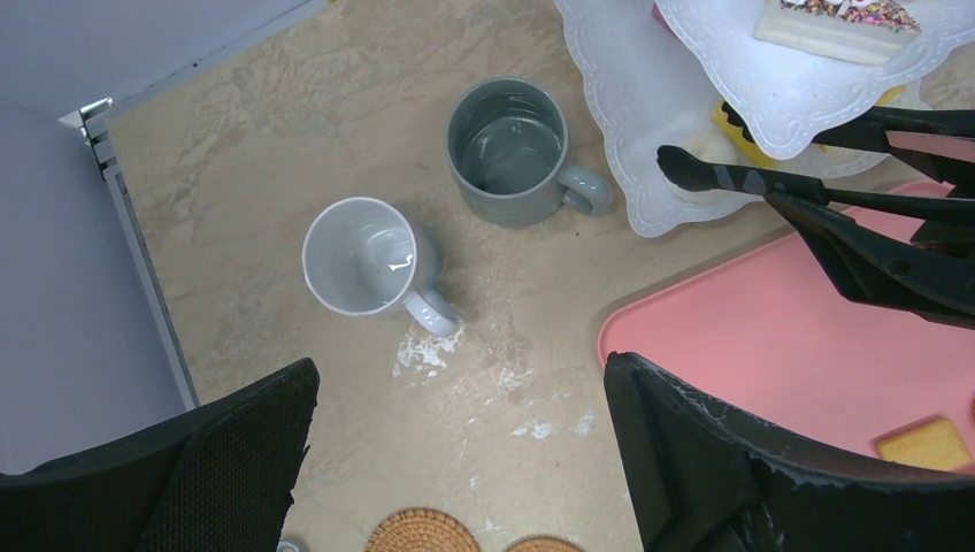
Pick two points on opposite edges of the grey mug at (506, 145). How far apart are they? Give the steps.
Real size: about 11.7 cm
Endpoints: (470, 88), (551, 215)
Size in the image = sqrt((551 - 470)^2 + (215 - 88)^2) = 151 px
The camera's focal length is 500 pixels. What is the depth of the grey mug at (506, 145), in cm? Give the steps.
Depth = focal length * real size / size in the image = 500 * 11.7 / 151 = 38.7 cm
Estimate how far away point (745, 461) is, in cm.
7.4
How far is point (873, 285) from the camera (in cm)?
26.0
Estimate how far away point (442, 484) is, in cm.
42.3
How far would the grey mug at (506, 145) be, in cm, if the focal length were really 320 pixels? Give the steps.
Depth = focal length * real size / size in the image = 320 * 11.7 / 151 = 24.8 cm
